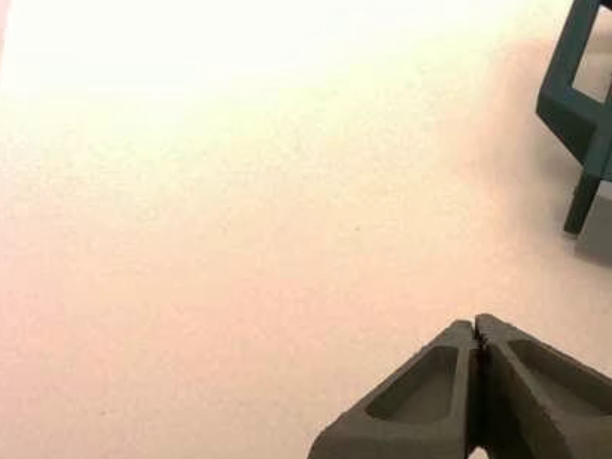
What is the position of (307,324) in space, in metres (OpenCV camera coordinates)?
(0.003, 0.059, 0.407)

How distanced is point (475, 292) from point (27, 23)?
16.45 inches

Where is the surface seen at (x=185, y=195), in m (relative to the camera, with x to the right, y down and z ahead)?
(-0.079, -0.023, 0.465)

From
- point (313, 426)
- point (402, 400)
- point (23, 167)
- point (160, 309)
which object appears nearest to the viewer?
point (402, 400)

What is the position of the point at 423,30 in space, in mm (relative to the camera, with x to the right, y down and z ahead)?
(90, -152, 486)

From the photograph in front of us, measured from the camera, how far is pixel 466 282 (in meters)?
0.396

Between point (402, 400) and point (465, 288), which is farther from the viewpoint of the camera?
point (465, 288)

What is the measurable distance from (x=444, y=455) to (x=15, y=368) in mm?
412

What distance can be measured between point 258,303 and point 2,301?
0.168 metres

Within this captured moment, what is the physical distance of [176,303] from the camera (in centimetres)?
43.2

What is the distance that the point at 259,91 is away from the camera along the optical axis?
490 millimetres

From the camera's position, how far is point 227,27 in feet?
1.718

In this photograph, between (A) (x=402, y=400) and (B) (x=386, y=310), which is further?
(B) (x=386, y=310)

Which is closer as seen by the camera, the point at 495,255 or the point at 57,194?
the point at 495,255

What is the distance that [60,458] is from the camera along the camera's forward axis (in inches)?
15.98

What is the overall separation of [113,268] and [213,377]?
104 mm

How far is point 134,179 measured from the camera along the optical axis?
1.572ft

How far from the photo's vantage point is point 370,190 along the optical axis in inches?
17.24

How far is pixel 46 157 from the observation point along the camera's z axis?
19.78 inches

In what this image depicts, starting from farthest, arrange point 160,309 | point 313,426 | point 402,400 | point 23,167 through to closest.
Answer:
point 23,167 > point 160,309 > point 313,426 > point 402,400

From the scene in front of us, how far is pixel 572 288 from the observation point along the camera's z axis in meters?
0.380

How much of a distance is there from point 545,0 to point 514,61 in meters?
0.065

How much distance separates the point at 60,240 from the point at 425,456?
0.430 meters
